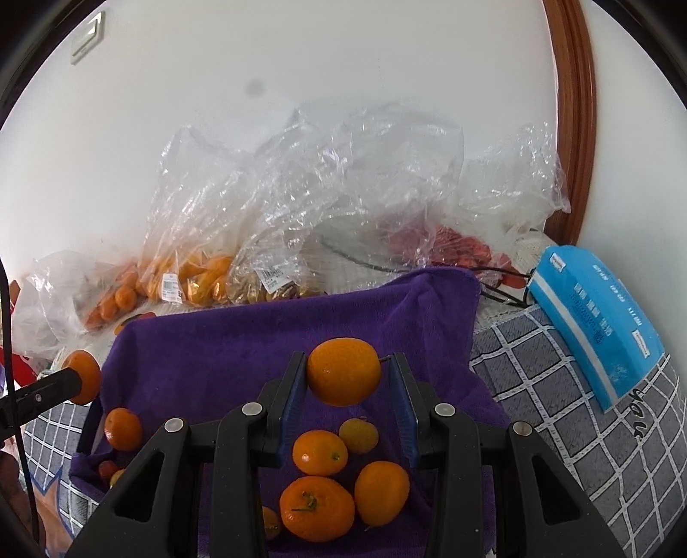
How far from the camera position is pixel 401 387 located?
0.314ft

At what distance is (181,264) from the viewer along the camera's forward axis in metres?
0.28

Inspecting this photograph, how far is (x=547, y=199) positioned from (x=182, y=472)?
39.7cm

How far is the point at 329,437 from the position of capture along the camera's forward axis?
137 millimetres

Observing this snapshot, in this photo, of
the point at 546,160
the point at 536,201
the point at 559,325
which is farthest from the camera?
the point at 536,201

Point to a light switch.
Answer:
(88, 38)

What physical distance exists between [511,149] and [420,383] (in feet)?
1.05

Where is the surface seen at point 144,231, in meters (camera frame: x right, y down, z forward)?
(-0.339, -0.102, 0.334)

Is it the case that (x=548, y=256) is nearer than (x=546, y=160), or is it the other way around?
(x=548, y=256)

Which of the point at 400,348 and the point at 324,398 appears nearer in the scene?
the point at 324,398

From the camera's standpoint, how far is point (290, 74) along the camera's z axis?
9.50 inches

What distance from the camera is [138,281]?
32.3 cm

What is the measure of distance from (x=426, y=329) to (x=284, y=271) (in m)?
0.15

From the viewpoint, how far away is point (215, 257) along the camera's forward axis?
30.2 cm

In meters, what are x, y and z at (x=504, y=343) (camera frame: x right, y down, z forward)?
(0.135, 0.044, 0.198)

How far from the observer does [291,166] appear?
9.57 inches

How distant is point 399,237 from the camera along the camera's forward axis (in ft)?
0.80

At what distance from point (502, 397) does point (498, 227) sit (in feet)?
0.71
